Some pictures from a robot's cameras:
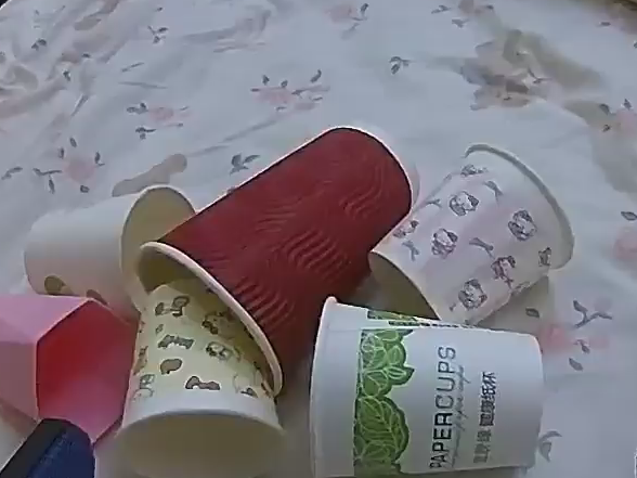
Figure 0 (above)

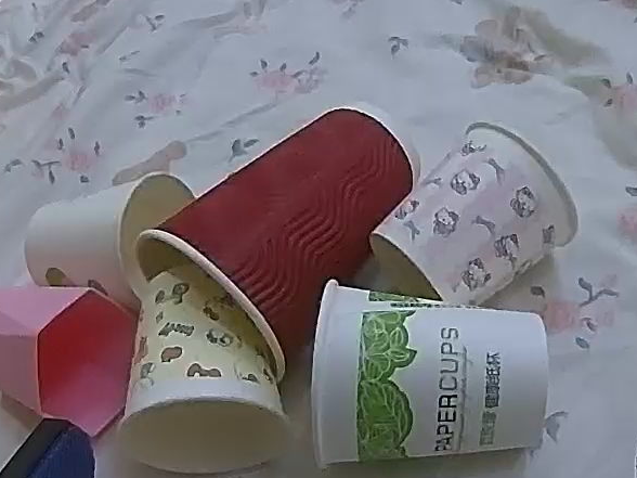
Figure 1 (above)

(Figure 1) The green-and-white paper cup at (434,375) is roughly 6 cm across.
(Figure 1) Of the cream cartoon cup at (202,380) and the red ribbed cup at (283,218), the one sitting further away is the red ribbed cup.
